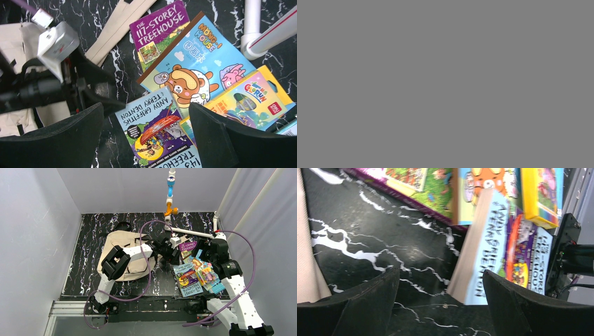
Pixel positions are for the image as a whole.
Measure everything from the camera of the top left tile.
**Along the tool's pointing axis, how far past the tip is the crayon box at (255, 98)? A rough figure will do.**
around 0.07 metres

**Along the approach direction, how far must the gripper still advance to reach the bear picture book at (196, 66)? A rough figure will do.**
around 0.14 metres

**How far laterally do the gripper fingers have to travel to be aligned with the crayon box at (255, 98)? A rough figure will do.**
right by 0.20 metres

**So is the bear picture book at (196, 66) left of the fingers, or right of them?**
right

